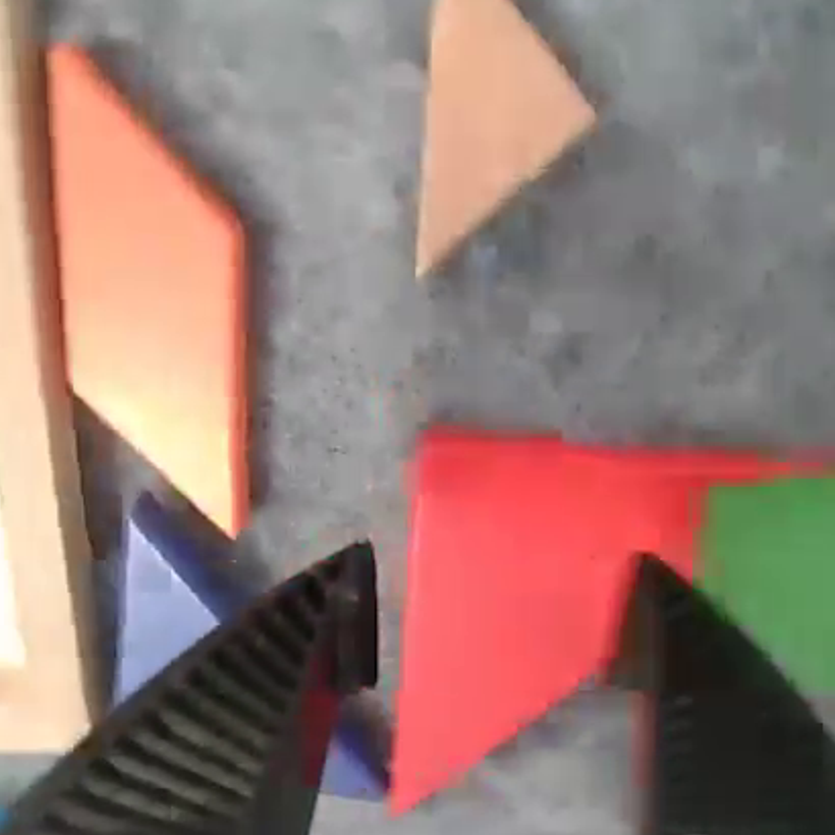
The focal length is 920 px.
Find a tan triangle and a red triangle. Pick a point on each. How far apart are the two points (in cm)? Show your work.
Tan triangle: at (506, 108), depth ≈ 13.3 cm
Red triangle: at (528, 522), depth ≈ 14.7 cm
Difference across the image ≈ 6.1 cm
Depth difference = 14.7 - 13.3 = 1.4 cm
Distance = √(difference across the image² + depth difference²) = √(6.1² + 1.4²) = 6.3 cm
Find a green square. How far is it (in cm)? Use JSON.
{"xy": [827, 567], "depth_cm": 14.9}
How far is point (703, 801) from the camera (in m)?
0.083
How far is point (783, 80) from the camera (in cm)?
13.5
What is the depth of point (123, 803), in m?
0.082
